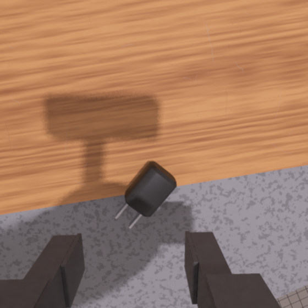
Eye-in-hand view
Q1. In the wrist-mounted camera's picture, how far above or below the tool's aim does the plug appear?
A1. The vertical component of the plug's offset from the gripper axis, in the wrist image, is 0.023 metres up.

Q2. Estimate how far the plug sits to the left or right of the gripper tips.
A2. In the left-right direction, the plug is displaced from the claw by 0.008 metres right.

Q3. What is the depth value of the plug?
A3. The z-distance from the camera to the plug is 0.153 metres.

